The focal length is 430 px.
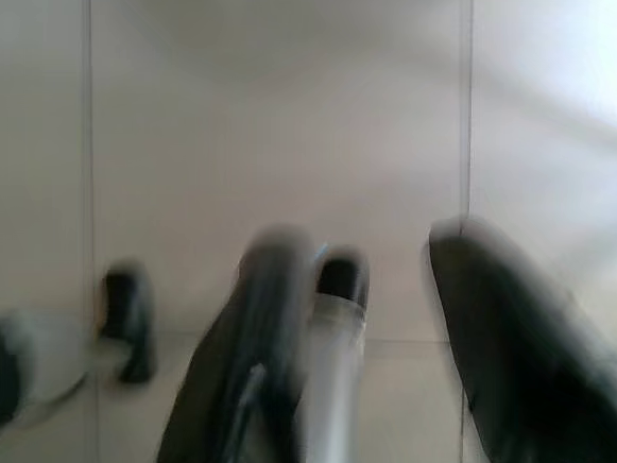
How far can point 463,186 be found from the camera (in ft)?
1.82

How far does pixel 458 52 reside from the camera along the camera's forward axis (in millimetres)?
566

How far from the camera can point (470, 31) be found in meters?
0.56

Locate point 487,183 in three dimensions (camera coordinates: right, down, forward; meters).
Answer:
(0.235, -0.063, 0.554)

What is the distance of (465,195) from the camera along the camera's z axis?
554mm

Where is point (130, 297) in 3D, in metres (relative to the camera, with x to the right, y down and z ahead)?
(-0.219, 0.081, 0.525)

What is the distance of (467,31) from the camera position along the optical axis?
56.4cm

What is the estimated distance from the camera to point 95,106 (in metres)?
0.62

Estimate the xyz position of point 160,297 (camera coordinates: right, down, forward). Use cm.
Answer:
(-20.6, 9.2, 59.5)

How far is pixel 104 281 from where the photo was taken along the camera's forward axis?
1.752 feet

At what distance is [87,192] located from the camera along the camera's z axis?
616mm

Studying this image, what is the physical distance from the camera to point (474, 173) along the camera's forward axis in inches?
21.88
